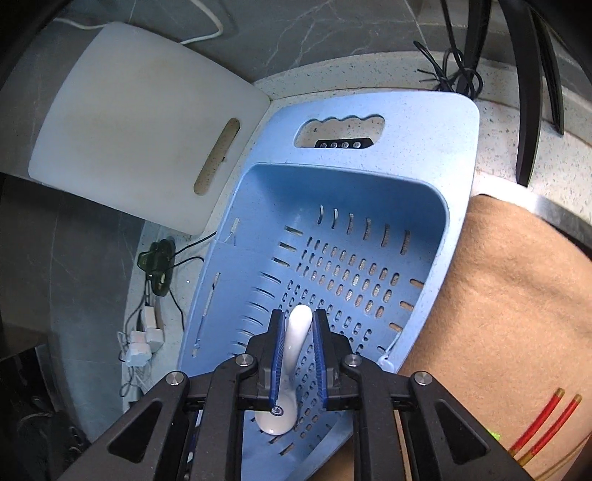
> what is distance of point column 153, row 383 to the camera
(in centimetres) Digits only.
45.3
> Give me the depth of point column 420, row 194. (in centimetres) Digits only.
9.6
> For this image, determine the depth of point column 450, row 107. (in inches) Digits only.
3.2
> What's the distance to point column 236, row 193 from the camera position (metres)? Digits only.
0.194
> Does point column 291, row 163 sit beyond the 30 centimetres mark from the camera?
no
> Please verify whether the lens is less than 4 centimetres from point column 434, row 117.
no
